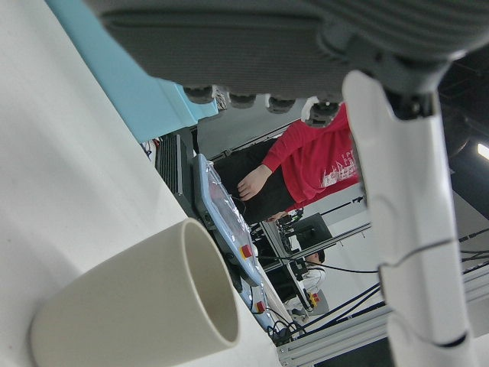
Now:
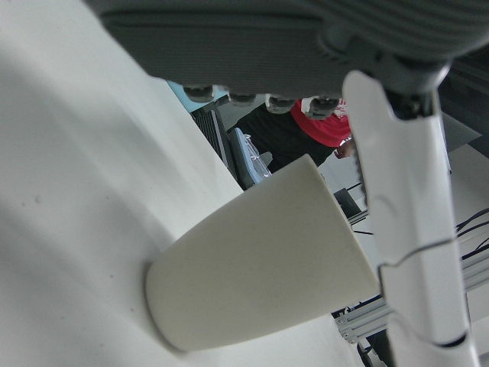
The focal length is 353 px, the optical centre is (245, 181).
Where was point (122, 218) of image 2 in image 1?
[22, 259]
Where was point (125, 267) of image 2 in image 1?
[13, 306]
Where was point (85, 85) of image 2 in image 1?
[12, 129]
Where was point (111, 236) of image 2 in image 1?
[3, 278]
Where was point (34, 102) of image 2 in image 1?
out of view
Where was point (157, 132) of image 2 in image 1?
[91, 168]
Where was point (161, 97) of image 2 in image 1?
[107, 131]
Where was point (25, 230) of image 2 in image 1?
out of view
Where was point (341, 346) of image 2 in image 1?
out of view
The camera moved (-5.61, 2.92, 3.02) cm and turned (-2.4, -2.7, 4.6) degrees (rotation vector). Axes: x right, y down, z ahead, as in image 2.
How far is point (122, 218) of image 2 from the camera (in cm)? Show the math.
Match in image 1: (22, 259)
Lens distortion: small
Without the rotation = (22, 259) rotated by (2.4, 2.7, -4.6) degrees = (53, 258)
Shift in x = 53 - 122 = -69 px
Pixels from centre = 53 - 245 = -192 px
Depth = (focal length * move right - pixels from centre * move ahead) / shift = (353 * (-5.61) - (-192) * 3.02) / (-69) = (-1980.33 - (-579.84)) / (-69) = -1400.49 / (-69) = 20.3 cm
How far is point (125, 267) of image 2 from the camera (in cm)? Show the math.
Match in image 1: (13, 306)
Lens distortion: small
Without the rotation = (13, 306) rotated by (2.4, 2.7, -4.6) degrees = (49, 303)
Shift in x = 49 - 125 = -76 px
Pixels from centre = 49 - 245 = -196 px
Depth = (focal length * move right - pixels from centre * move ahead) / shift = (353 * (-5.61) - (-196) * 3.02) / (-76) = (-1980.33 - (-591.92)) / (-76) = -1388.41 / (-76) = 18.3 cm
